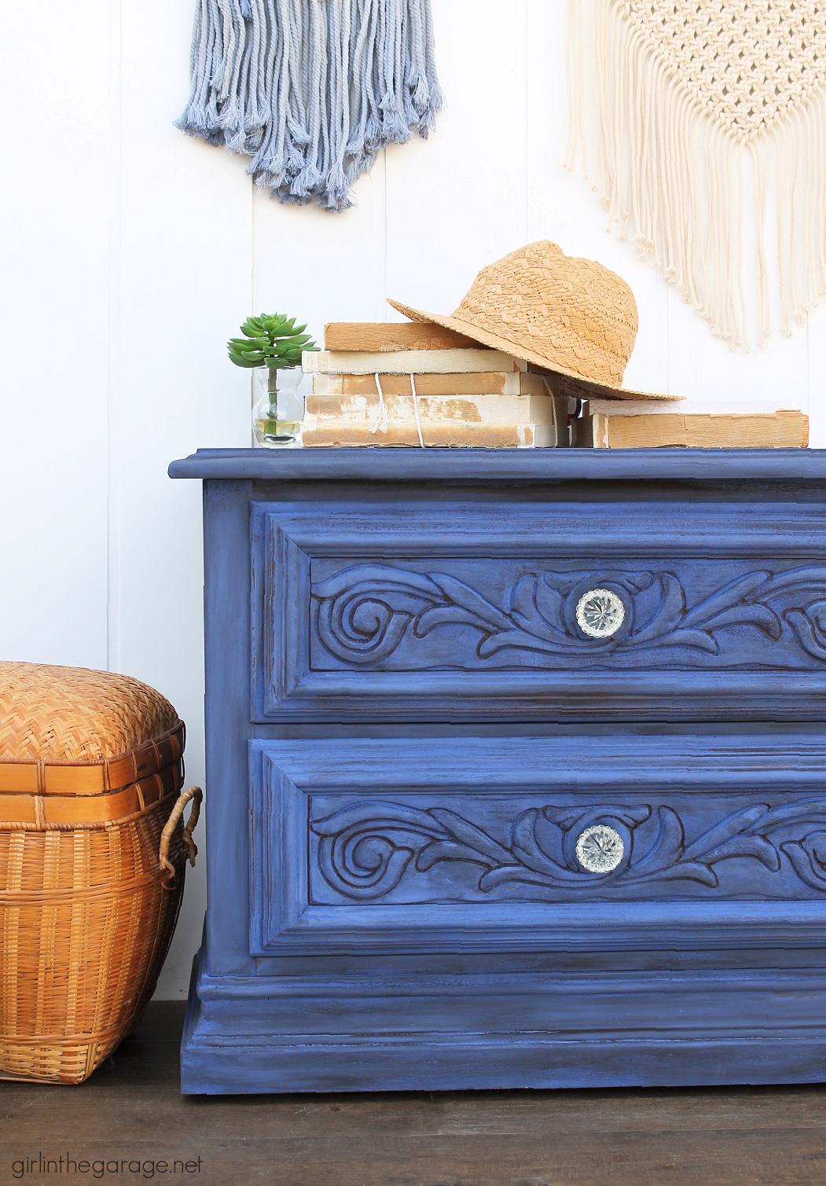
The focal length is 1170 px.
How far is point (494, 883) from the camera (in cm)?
100.8
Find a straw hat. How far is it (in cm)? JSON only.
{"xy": [553, 318], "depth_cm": 107.3}
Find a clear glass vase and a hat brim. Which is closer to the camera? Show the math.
Clear glass vase: at (277, 407), depth: about 120.3 cm
Hat brim: at (527, 356), depth: about 104.1 cm
Compare the depths: 104.1 < 120.3
Answer: hat brim
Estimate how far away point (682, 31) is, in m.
1.321
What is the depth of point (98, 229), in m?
1.308
